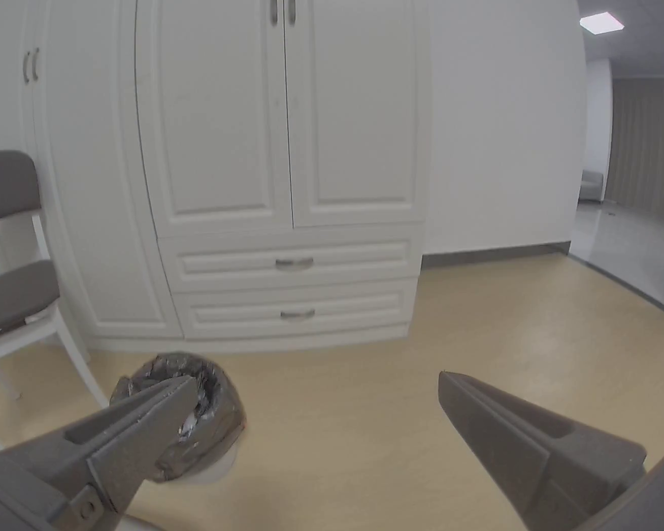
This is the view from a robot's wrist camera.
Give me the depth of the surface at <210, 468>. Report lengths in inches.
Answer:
18.4 inches
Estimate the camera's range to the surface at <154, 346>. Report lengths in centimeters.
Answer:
81.9 centimeters
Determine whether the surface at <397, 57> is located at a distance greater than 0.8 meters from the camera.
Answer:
nope
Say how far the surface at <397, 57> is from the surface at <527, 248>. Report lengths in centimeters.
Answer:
168.9 centimeters
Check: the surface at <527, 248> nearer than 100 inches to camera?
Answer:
yep
